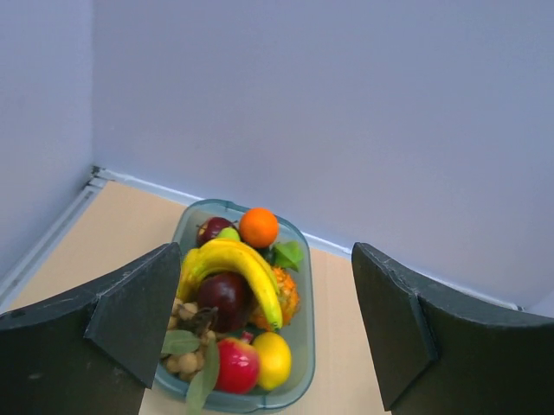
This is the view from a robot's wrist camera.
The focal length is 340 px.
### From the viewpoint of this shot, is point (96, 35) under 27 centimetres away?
nope

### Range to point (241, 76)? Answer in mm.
585 millimetres

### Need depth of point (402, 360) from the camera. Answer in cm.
9.4 centimetres

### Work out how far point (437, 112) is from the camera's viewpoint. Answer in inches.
23.2 inches

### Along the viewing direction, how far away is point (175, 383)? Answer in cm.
40.8 centimetres

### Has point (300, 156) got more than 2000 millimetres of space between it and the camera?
nope

